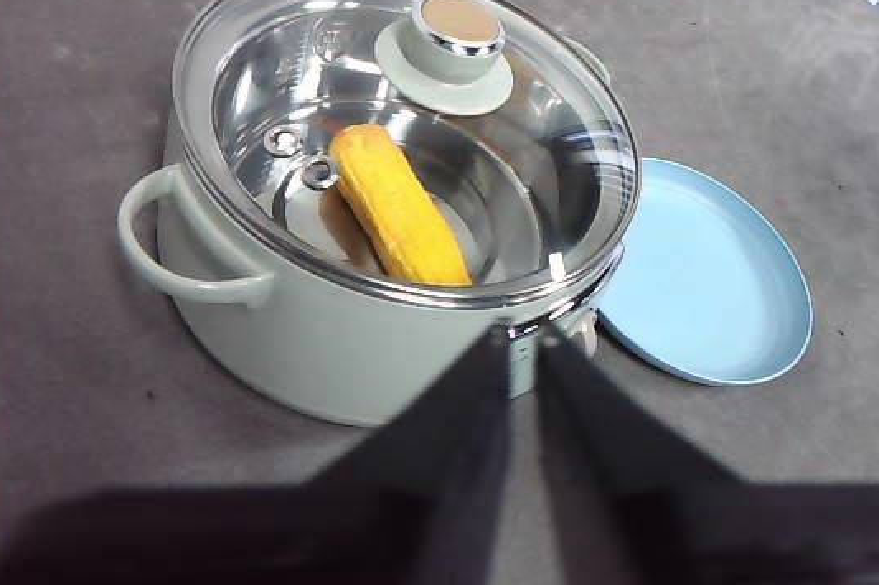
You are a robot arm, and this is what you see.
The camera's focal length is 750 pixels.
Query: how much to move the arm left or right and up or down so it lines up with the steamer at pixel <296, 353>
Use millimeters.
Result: Left 104 mm, down 118 mm
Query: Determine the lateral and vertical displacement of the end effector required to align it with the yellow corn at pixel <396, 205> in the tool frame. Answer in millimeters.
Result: Left 68 mm, down 76 mm
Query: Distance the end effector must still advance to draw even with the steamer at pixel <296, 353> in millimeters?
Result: 180 mm
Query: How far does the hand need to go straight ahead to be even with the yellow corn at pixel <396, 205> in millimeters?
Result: 259 mm
